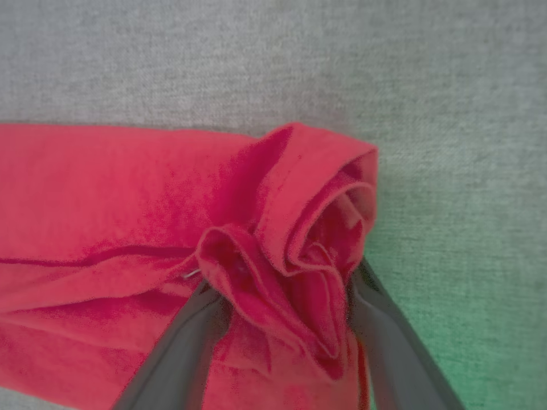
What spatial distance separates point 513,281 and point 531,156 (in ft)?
0.122

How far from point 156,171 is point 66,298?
0.216 feet

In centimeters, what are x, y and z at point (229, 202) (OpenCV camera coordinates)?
(-1.5, -0.1, 9.7)

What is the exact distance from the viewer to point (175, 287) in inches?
4.21

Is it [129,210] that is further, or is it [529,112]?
[129,210]

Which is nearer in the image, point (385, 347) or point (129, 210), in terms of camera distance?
point (385, 347)

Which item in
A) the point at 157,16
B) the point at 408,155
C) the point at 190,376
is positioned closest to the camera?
the point at 190,376

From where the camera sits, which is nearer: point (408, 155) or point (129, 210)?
point (408, 155)

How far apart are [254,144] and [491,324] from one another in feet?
0.303

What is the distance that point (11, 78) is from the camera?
0.129 metres

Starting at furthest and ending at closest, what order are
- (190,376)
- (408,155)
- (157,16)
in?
1. (157,16)
2. (408,155)
3. (190,376)

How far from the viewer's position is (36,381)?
13.0 cm

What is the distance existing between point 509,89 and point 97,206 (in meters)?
0.148

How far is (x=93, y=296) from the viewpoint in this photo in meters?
0.112

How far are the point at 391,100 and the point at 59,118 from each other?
0.435ft

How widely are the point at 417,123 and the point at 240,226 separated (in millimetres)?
65

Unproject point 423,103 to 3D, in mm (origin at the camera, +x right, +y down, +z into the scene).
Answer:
(46, -31, 83)

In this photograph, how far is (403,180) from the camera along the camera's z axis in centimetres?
8.5

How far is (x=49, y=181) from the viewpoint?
11.9 centimetres

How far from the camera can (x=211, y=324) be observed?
79mm

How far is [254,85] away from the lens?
9.7 centimetres

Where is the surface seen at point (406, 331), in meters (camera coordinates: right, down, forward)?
(0.032, 0.030, 0.066)

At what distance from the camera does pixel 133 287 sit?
0.107 m
